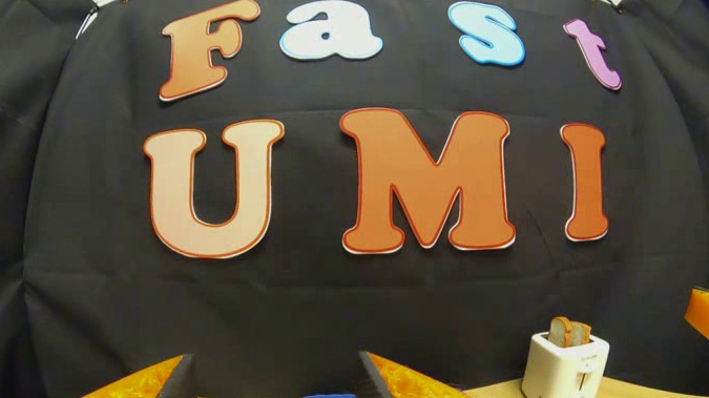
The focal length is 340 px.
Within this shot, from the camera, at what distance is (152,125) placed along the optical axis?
62.0 cm

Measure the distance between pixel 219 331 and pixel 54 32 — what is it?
1.02m

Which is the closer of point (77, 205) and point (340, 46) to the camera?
point (77, 205)

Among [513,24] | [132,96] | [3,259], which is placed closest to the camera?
[3,259]

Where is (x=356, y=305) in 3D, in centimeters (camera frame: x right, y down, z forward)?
(1.1, 22.7, 61.3)

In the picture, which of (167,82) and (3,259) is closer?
(3,259)

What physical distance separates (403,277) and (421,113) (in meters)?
0.38

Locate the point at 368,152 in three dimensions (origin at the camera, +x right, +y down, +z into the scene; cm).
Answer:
(2.9, -10.2, 65.3)

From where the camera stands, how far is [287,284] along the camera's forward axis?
2.005 ft

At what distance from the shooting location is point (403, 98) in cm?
69.2

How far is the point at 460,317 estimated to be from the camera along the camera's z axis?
2.010 feet

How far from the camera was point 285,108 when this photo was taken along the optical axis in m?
0.66

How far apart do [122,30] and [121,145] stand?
1.340 ft

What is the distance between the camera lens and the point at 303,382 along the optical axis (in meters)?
0.59

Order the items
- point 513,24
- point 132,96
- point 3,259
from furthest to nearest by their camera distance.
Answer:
point 513,24 > point 132,96 > point 3,259

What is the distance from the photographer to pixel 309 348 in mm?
600

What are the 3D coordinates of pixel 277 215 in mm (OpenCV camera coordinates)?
(-146, 36, 630)

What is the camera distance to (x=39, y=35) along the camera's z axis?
485mm

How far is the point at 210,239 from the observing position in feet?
1.99

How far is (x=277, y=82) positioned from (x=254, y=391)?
0.76 meters

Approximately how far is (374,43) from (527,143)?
427 millimetres

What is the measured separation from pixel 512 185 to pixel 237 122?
1.907ft

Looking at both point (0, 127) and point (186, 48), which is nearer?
point (0, 127)
